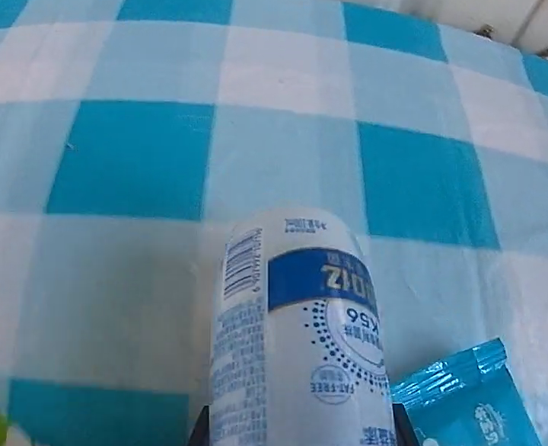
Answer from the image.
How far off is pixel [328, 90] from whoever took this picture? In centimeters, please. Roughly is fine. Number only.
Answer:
20
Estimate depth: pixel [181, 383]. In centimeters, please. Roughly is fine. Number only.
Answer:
13
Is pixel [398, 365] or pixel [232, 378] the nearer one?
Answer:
pixel [232, 378]
